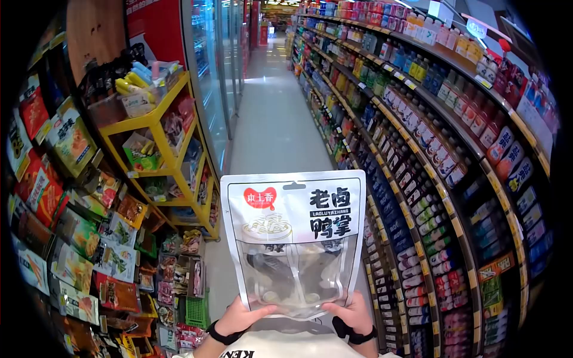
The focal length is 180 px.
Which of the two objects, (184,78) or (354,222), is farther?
(184,78)

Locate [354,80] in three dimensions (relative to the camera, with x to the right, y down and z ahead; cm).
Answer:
(62.4, -86.0, 140.9)

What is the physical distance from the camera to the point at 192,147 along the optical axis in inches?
43.22

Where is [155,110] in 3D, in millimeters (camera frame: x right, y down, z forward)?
(-478, -238, 518)

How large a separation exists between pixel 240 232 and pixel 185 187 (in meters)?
0.812

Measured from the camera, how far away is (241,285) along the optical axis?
25.0 cm

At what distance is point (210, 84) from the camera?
55.98 inches

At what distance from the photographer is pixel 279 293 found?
0.243 meters

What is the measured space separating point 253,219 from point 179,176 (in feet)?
2.382

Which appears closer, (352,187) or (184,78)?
(352,187)

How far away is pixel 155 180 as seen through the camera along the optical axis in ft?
2.749

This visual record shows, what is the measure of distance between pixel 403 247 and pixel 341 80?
1.622 m

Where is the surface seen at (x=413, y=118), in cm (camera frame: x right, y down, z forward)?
(73.2, -32.3, 82.0)

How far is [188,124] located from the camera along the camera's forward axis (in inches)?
35.06

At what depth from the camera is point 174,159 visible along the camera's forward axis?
0.723 metres

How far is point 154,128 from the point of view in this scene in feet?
1.760

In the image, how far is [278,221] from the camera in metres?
0.227

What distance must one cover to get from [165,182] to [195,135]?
40.8cm

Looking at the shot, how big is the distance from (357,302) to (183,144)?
3.127 ft

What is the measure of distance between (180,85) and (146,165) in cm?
41.6
